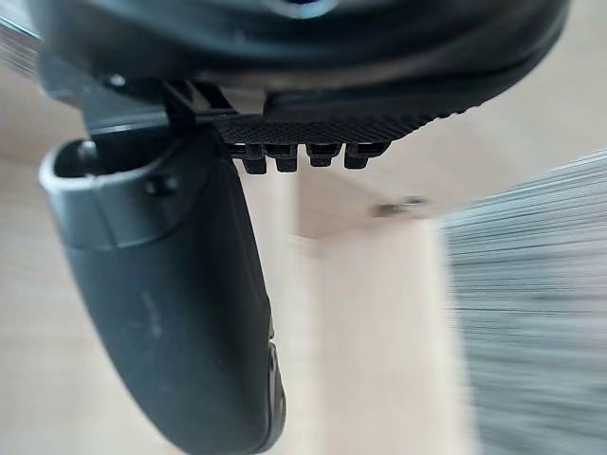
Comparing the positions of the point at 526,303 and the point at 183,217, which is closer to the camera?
the point at 183,217

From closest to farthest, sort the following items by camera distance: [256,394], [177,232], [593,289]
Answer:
[177,232]
[256,394]
[593,289]

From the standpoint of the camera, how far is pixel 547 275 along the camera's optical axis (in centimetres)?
52.3

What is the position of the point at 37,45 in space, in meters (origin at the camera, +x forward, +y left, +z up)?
(0.218, 0.211, 0.144)

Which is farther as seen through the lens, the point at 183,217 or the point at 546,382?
the point at 546,382

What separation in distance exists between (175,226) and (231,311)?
20 mm

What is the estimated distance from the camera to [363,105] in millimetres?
55

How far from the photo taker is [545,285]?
52.2cm

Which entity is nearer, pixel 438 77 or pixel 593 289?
pixel 438 77

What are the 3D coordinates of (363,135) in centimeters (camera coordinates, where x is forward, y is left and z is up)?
(7.5, -1.4, 2.5)

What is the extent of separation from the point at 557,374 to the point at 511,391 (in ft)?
0.27

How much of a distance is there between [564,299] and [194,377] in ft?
2.14

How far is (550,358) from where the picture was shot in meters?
0.49

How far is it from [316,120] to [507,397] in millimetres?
674

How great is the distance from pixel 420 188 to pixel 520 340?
1.149 ft

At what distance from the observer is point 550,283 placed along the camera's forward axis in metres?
0.52

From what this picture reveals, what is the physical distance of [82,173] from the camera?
1.71 inches

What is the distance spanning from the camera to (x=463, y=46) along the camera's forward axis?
44mm

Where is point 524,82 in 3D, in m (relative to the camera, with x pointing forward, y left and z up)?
(0.288, -0.217, 0.149)

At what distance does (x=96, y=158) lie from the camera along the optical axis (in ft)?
0.15

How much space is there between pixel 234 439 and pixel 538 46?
9.7 cm

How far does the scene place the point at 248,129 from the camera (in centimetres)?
6.8

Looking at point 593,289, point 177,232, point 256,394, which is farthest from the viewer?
point 593,289
